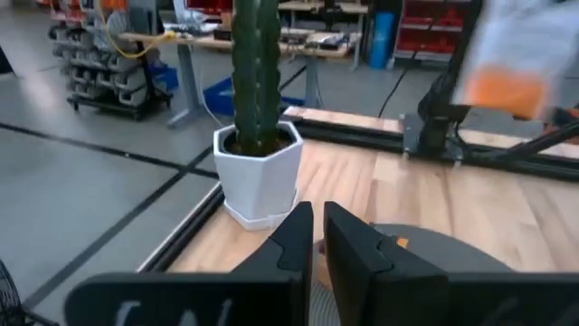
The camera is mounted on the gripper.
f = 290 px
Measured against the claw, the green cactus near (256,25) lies left.
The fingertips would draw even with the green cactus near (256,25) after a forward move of 0.27 meters.
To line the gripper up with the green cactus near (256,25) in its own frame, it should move 0.05 meters to the left and 0.09 meters up.
